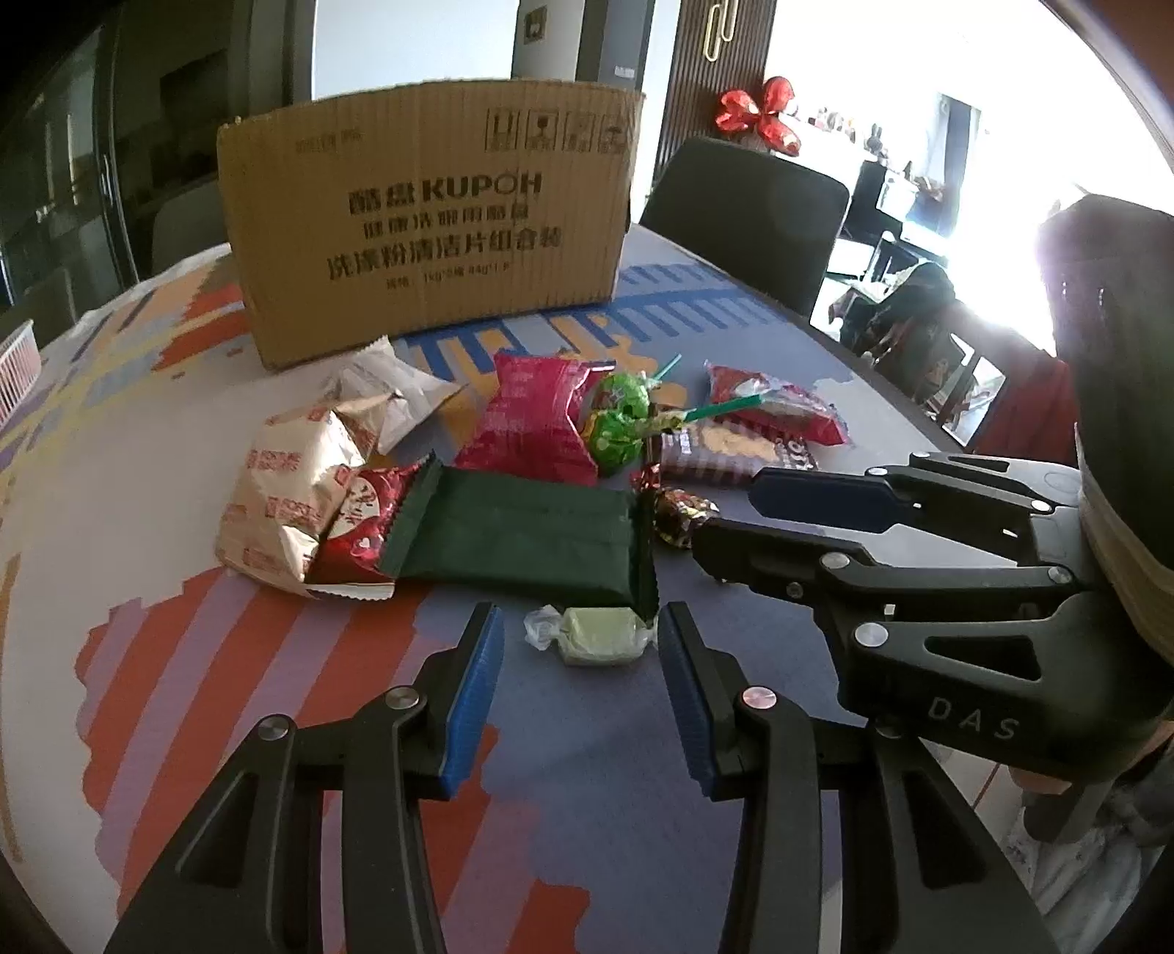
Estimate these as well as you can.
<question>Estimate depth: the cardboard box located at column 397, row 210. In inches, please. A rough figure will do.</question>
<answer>about 7 in</answer>
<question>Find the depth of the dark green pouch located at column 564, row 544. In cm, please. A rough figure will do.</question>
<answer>about 15 cm</answer>
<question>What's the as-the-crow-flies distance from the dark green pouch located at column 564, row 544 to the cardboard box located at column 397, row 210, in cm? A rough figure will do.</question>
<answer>about 19 cm</answer>
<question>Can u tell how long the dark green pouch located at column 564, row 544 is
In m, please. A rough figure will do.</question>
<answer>about 0.09 m</answer>
